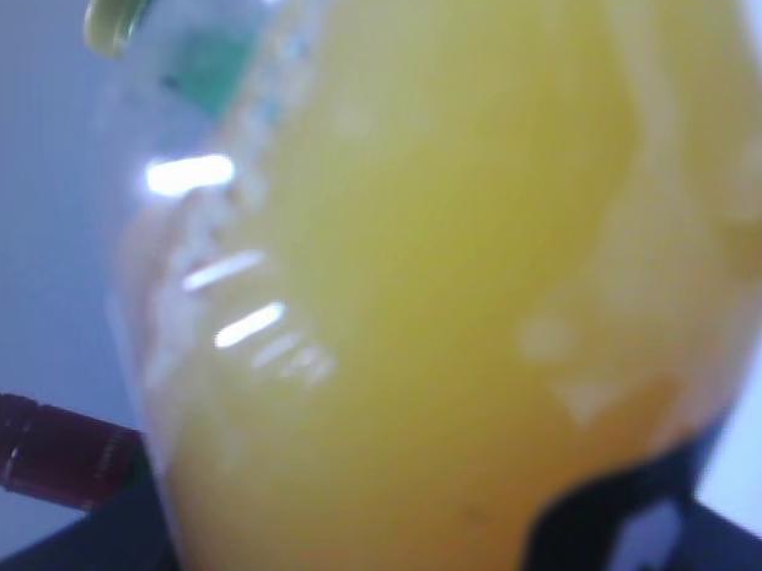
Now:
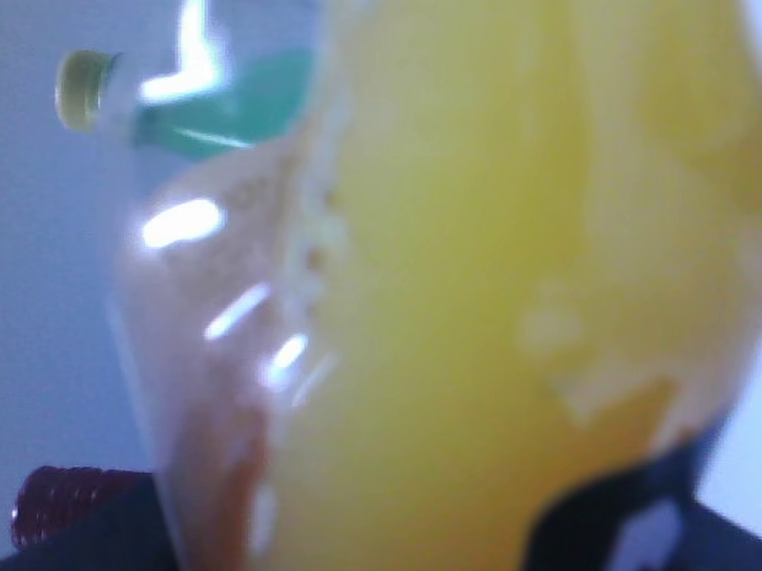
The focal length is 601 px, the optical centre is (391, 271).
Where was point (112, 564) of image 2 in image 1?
on the gripper
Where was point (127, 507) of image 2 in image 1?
on the gripper
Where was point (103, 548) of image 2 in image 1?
on the gripper
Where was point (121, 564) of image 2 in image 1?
on the gripper
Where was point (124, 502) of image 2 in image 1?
on the gripper
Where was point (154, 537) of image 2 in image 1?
on the gripper
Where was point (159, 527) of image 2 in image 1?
on the gripper
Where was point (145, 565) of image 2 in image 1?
on the gripper
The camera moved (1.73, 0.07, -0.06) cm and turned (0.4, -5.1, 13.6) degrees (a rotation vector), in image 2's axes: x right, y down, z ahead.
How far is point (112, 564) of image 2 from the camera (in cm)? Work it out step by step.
Same point in image 1: it moves with the camera, so can't triangulate
Depth by eye ≈ 6.3 cm
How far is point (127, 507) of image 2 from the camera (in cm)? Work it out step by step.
Same point in image 1: it moves with the camera, so can't triangulate
Depth by eye ≈ 7.6 cm
